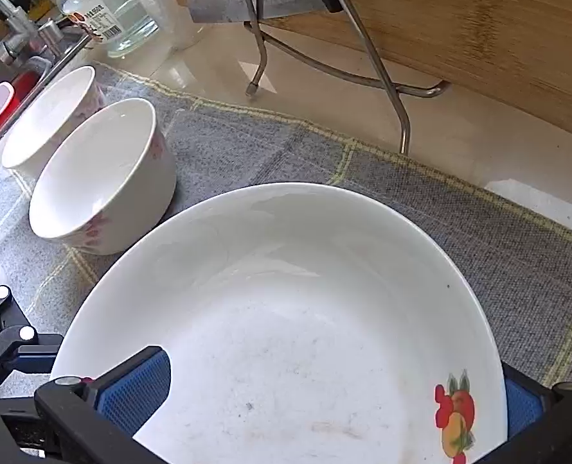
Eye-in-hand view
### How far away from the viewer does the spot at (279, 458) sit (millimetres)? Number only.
143

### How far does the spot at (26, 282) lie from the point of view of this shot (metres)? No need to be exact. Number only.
0.34

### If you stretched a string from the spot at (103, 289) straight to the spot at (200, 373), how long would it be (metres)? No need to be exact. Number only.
0.05

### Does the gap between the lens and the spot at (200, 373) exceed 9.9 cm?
Yes.

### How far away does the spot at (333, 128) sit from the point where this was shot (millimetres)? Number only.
276

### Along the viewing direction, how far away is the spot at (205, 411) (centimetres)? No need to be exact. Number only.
16

